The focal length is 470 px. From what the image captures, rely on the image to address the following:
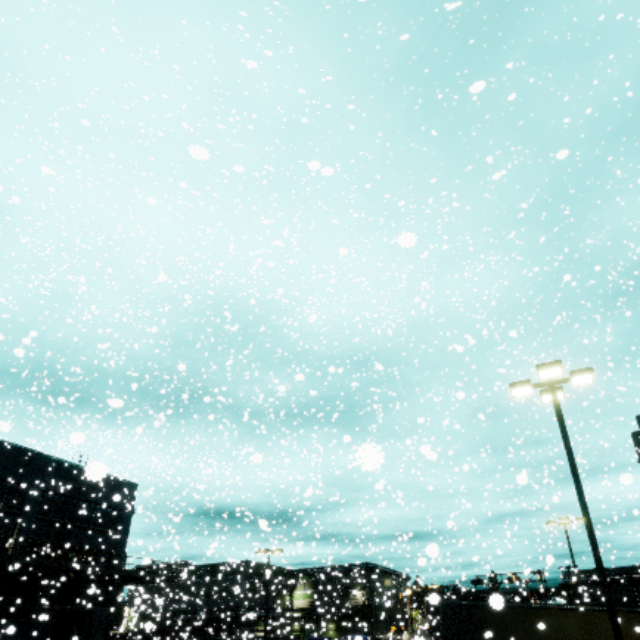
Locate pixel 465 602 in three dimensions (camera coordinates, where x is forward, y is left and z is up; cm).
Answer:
(1823, -619, -1206)

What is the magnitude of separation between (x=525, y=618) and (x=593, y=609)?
257cm

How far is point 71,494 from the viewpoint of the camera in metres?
34.3

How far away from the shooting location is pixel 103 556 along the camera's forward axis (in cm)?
3490

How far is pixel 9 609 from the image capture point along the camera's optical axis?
21.2m

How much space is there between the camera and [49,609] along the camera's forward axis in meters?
22.6

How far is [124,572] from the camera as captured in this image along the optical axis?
3240 centimetres

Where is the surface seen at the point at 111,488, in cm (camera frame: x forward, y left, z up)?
(3738, 1637, -1372)

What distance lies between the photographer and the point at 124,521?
37278 millimetres

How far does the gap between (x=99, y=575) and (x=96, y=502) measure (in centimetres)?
532

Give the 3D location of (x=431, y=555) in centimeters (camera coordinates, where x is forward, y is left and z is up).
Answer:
(493, -126, -267)

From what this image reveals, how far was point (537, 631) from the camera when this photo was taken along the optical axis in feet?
54.3

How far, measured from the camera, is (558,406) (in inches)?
528

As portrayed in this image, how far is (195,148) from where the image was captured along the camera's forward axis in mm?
4127
